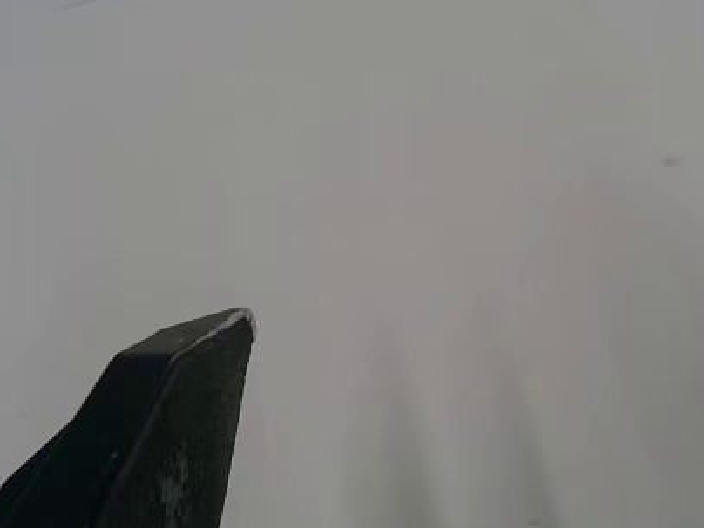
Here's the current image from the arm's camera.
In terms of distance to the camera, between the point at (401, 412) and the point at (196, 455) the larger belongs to the point at (401, 412).
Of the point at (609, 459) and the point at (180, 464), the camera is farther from the point at (609, 459).
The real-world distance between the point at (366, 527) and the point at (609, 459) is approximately 5.9 cm.
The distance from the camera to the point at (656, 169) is 18.6 cm.
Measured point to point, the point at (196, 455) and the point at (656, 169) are 15.7 cm apart.
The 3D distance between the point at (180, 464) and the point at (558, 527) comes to 10.6 cm.
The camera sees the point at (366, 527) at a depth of 16.2 cm.
